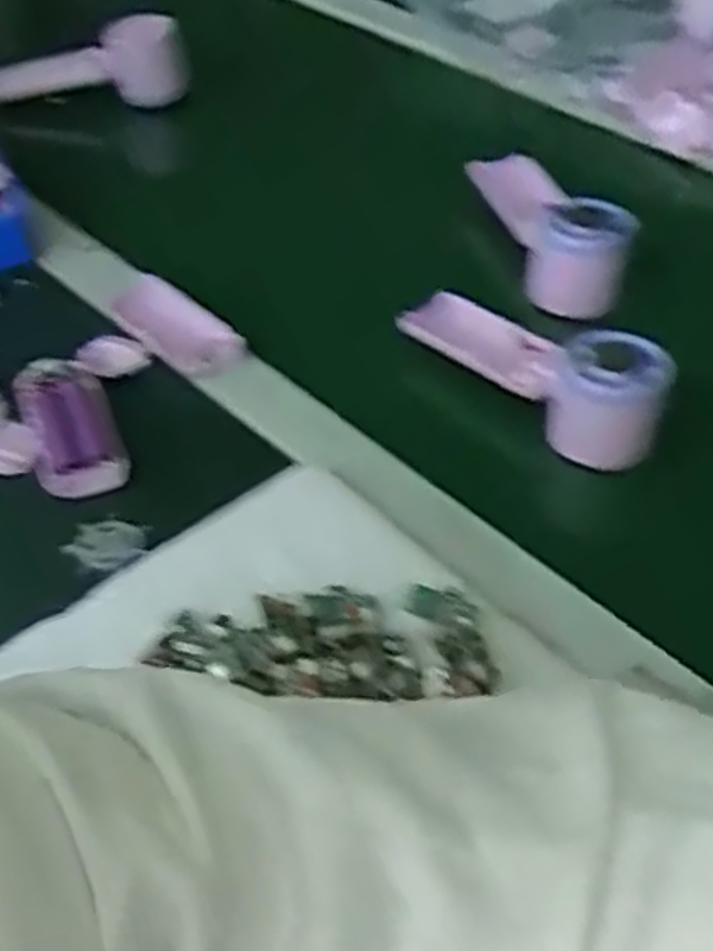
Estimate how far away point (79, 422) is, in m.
0.553
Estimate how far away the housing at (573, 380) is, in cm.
56.9
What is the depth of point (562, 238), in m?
0.634
